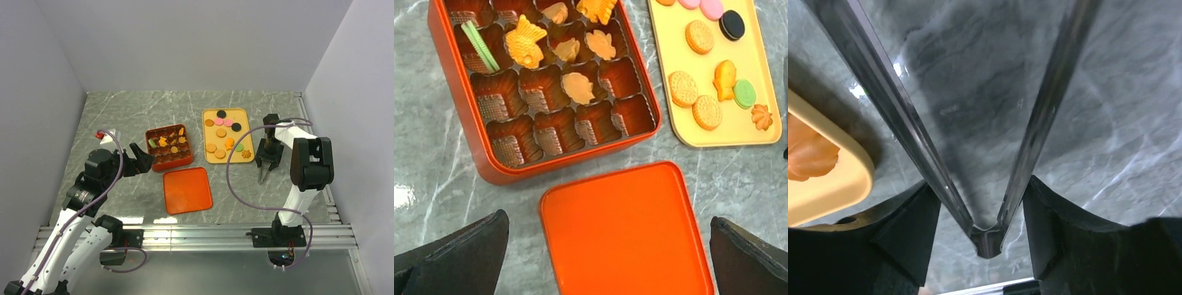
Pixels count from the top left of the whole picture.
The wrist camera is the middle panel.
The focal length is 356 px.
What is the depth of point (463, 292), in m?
0.109
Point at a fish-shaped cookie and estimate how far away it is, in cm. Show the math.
Position in the image: (724, 79)
Edge pixels: (724, 60), (724, 101)
Size in pixels = 101 − 60 = 41 px
True size ≈ 6.0 cm
Distance from the camera = focal length × true size / size in pixels = 356 × 6.0 / 41 = 52.1 cm
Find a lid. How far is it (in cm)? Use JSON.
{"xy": [623, 260], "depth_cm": 38.6}
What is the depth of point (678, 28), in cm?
49.5
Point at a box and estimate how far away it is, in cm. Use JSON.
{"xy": [469, 101], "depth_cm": 28.6}
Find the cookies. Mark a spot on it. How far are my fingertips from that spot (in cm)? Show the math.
Where the fingertips would meet: at (607, 222), depth ≈ 14.9 cm
Cookies: at (700, 36), depth ≈ 50.0 cm
Ahead = object depth − fingertip depth = 50.0 − 14.9 = 35.1 cm
Right of the fingertips ≈ 11.8 cm
Down from the fingertips ≈ -22.2 cm
Straight-line distance = √(ahead² + right² + down²) = √(35.1² + 11.8² + (-22.2)²) = 43.2 cm
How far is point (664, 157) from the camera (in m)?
0.443
